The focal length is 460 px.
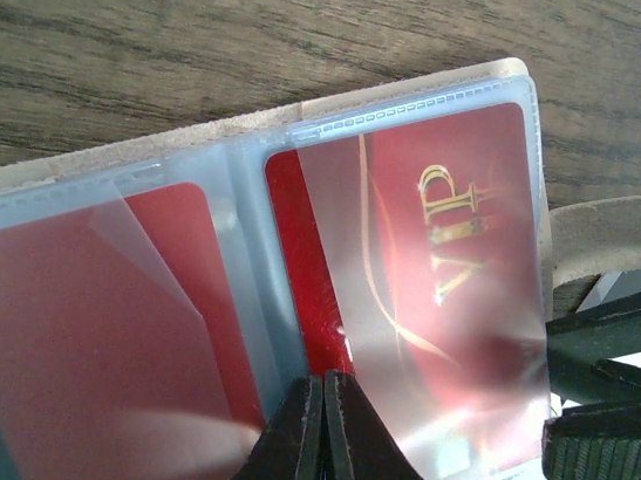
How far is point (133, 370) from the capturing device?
0.07m

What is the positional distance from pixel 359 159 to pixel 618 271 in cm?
9.1

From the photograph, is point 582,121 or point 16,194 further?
point 582,121

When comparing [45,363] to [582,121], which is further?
[582,121]

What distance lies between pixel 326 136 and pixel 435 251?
0.03 metres

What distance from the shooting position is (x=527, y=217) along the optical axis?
105 millimetres

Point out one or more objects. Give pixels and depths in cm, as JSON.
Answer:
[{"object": "beige card holder", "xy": [410, 89], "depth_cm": 9.7}]

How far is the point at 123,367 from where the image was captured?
7.3 cm

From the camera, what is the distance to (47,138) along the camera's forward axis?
0.07 metres

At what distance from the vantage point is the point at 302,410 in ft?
0.25

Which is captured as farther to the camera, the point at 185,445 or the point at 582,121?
the point at 582,121

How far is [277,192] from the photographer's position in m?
0.08

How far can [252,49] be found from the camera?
0.08 meters

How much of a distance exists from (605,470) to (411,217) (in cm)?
5.8

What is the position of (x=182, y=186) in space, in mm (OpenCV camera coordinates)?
(-22, -8, 72)

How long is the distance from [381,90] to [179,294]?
5.7 cm

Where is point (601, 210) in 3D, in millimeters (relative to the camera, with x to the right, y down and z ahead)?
(75, -8, 121)

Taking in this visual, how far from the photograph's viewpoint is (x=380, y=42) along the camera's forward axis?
9.4cm
